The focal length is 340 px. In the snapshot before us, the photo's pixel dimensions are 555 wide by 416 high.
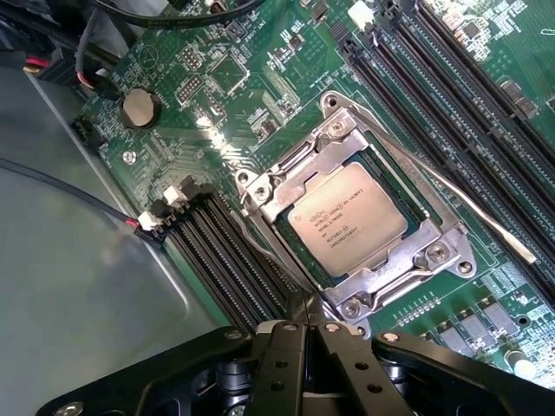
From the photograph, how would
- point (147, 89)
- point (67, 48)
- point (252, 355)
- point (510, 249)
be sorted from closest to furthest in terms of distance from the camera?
point (252, 355), point (510, 249), point (67, 48), point (147, 89)

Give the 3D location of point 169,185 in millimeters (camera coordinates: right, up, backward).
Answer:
(-59, 15, -187)

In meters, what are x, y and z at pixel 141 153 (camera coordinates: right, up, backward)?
(-0.076, 0.033, -0.190)

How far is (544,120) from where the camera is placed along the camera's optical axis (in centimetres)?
13.4

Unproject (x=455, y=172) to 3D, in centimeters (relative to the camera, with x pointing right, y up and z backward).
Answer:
(7.4, 1.6, -14.0)

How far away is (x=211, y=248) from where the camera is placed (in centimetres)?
18.0

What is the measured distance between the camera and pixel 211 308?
186mm

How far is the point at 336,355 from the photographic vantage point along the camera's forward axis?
9.3 cm

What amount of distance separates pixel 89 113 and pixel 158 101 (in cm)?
4.8

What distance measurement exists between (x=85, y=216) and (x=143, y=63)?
8.7 cm

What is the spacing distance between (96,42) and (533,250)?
26.0cm

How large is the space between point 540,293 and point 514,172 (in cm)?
5.0

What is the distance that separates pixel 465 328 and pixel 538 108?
94 mm

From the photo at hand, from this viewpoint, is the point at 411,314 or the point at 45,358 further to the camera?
the point at 411,314

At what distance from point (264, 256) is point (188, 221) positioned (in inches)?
1.76

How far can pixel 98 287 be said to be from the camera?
0.146 m

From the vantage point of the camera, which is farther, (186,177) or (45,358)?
(186,177)

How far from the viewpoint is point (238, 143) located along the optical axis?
17.3 cm

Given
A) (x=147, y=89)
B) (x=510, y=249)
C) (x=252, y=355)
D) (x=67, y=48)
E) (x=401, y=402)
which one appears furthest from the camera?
(x=147, y=89)

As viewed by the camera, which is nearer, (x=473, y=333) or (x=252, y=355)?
(x=252, y=355)

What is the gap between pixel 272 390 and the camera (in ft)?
0.248

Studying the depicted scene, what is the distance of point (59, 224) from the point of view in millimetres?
150

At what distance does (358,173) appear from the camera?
150 mm
